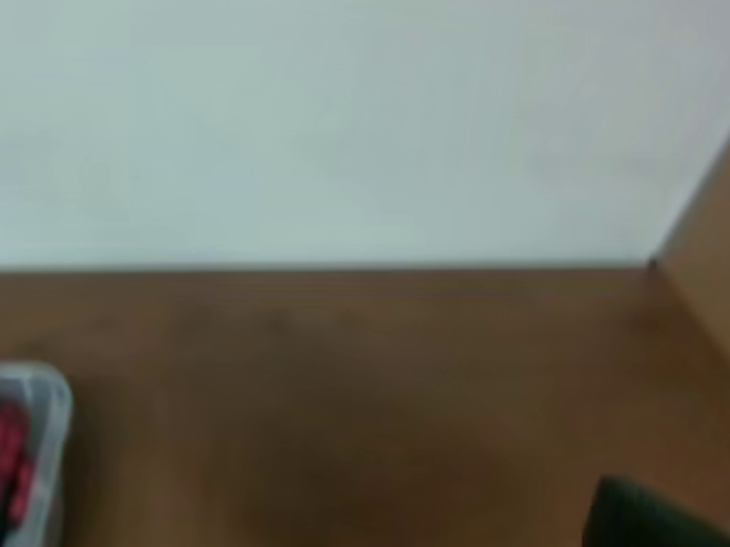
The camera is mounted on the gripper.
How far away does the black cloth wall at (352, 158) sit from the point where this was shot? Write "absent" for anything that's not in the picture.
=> absent
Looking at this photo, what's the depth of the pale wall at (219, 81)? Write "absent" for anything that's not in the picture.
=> 55.8 cm
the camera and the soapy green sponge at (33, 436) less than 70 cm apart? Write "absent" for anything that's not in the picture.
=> absent
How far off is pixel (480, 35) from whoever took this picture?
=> 58.5 cm
